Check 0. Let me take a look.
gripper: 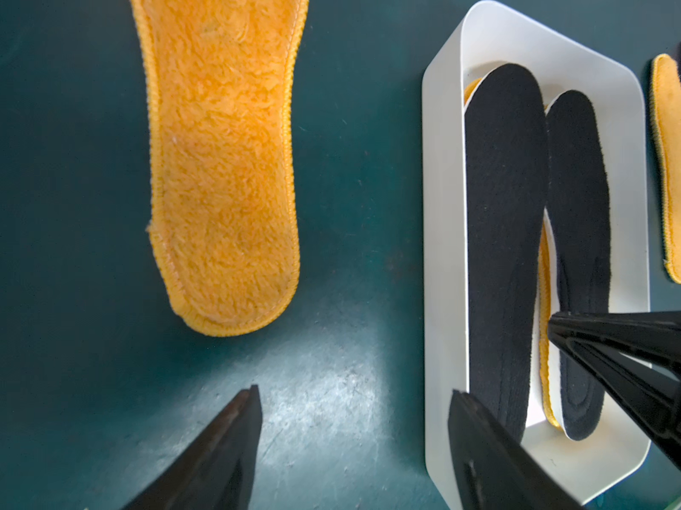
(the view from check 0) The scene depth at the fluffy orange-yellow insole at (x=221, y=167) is 0.12 m.
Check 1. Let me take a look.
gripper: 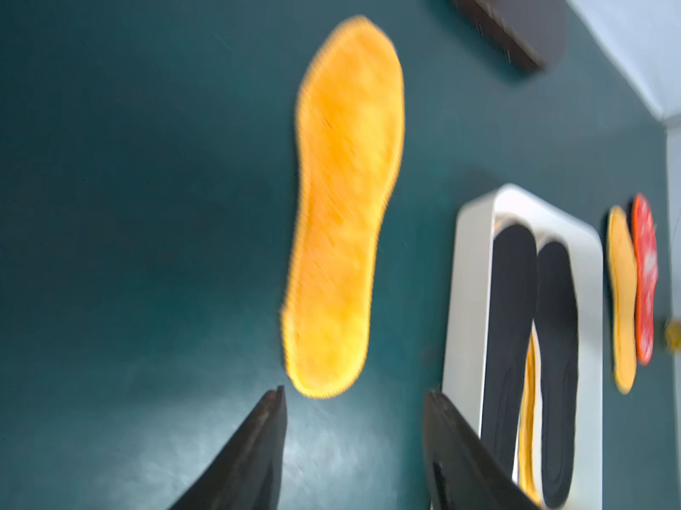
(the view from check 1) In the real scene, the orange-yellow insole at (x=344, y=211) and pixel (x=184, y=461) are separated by 0.15 m, point to point.
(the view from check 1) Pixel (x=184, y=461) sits 0.14 m from the camera.
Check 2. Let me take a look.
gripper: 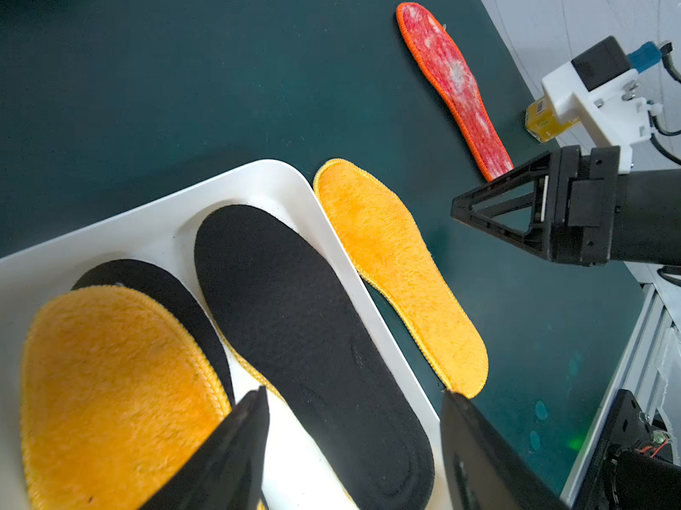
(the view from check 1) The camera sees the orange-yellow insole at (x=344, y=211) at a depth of 0.18 m.
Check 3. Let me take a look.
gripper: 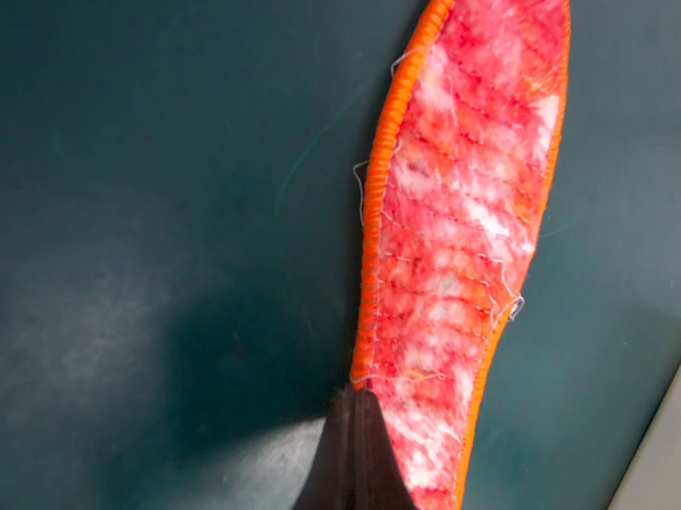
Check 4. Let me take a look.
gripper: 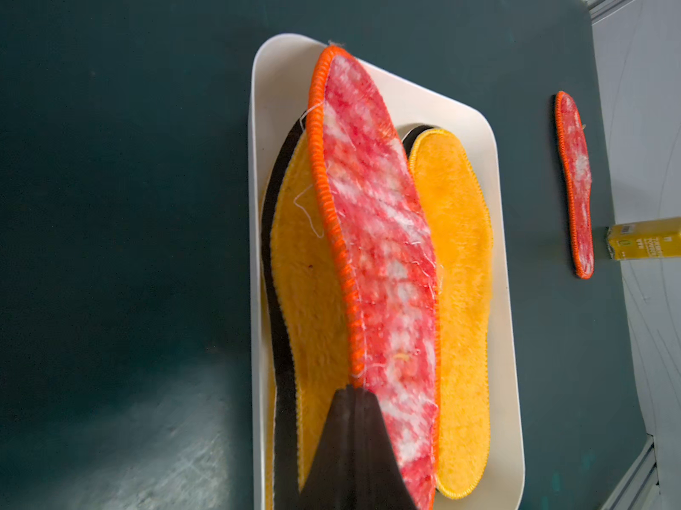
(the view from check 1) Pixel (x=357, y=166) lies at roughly 0.19 m from the camera.
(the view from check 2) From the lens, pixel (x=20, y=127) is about 0.17 m away.
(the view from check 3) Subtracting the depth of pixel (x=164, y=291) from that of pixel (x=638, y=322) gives 0.08 m.
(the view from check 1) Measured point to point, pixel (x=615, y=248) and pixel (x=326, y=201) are 0.42 m apart.
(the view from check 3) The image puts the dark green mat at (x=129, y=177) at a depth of 0.07 m.
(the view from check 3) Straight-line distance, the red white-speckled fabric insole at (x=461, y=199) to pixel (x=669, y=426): 0.23 m.
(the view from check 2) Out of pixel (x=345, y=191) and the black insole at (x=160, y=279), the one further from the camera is pixel (x=345, y=191).
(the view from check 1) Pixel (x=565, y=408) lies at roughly 0.26 m from the camera.
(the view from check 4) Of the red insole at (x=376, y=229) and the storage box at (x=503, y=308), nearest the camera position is the red insole.
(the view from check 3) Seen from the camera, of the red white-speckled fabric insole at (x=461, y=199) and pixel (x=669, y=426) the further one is pixel (x=669, y=426).
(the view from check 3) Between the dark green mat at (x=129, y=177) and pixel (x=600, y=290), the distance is 0.20 m.
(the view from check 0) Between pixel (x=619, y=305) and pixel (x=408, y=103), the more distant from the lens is pixel (x=619, y=305).
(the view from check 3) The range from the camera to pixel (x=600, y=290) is 0.14 m.
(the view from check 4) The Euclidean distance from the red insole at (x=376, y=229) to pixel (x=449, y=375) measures 0.12 m.
